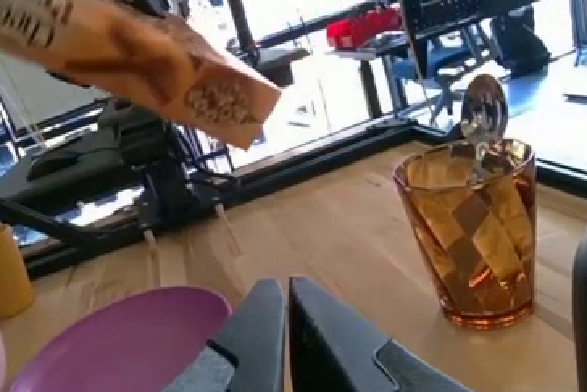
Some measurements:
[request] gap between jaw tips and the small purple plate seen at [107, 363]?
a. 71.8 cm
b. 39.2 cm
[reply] b
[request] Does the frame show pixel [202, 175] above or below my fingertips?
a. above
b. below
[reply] a
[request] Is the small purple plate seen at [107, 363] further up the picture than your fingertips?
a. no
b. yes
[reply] a
